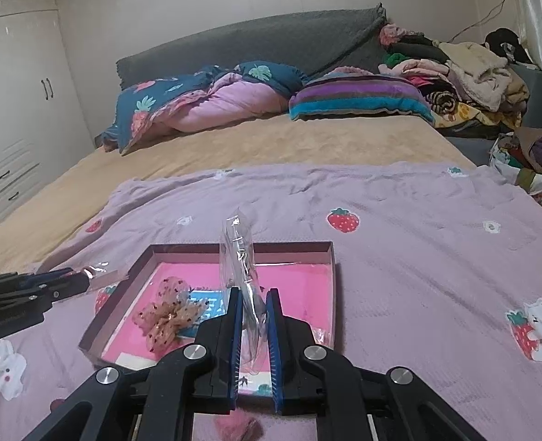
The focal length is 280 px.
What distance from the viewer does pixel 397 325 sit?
0.942ft

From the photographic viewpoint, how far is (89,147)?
247.6cm

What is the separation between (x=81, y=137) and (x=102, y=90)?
21.58 inches

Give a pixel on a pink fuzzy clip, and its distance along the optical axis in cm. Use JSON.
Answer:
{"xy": [238, 427], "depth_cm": 19.9}

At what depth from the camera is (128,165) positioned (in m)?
1.098

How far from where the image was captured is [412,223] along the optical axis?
0.435m

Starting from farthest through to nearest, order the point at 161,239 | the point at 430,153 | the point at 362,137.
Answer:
the point at 362,137, the point at 430,153, the point at 161,239

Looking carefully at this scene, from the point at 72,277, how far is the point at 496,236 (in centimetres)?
57.1

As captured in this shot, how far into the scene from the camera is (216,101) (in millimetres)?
1264

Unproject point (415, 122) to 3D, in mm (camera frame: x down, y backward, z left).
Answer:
(-379, -948, -564)

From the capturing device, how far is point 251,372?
10.65 inches

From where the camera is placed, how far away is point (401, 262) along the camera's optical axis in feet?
1.209

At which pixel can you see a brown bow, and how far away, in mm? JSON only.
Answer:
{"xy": [169, 316], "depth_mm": 332}

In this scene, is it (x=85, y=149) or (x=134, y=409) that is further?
(x=85, y=149)

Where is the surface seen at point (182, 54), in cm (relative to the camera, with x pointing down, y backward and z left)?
(-130.8, -185.6, 66.7)

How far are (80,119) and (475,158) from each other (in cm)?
336.1

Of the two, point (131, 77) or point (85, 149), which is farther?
point (85, 149)

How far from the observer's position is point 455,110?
1.235m

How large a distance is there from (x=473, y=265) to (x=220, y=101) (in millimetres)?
1250
